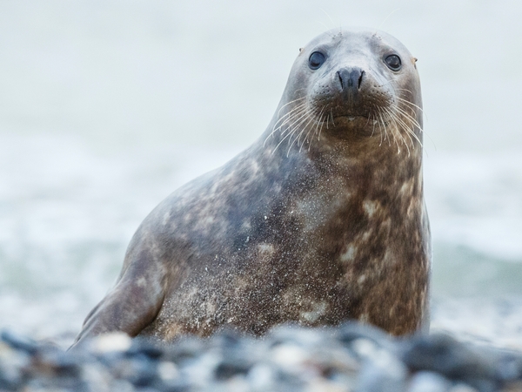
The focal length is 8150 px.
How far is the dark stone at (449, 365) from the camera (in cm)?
1148.3
